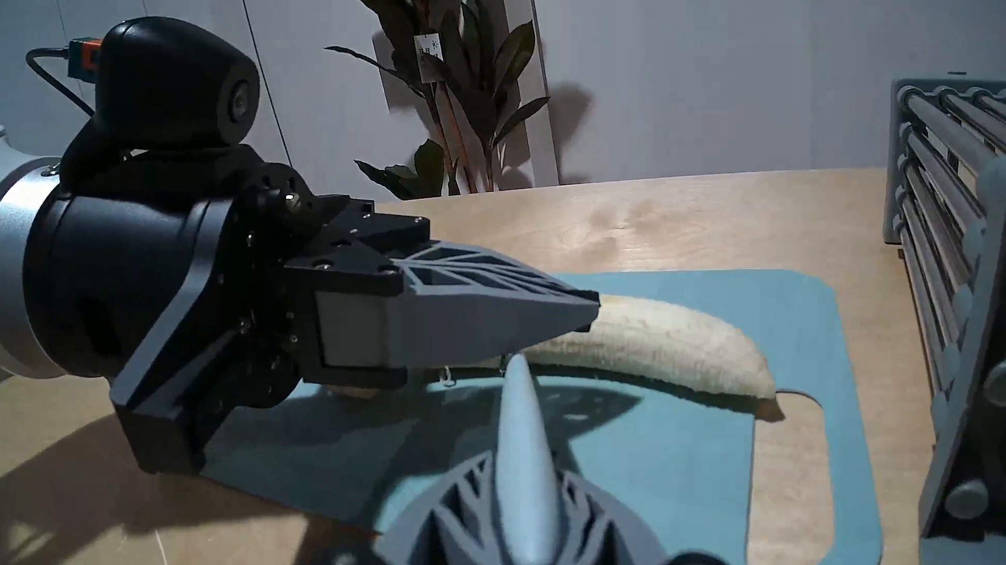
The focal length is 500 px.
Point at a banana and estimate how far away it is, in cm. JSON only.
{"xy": [678, 351], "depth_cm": 16.5}
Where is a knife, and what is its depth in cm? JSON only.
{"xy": [520, 423], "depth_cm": 10.8}
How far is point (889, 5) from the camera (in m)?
0.968
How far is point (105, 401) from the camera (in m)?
0.268
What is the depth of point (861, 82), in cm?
108.2
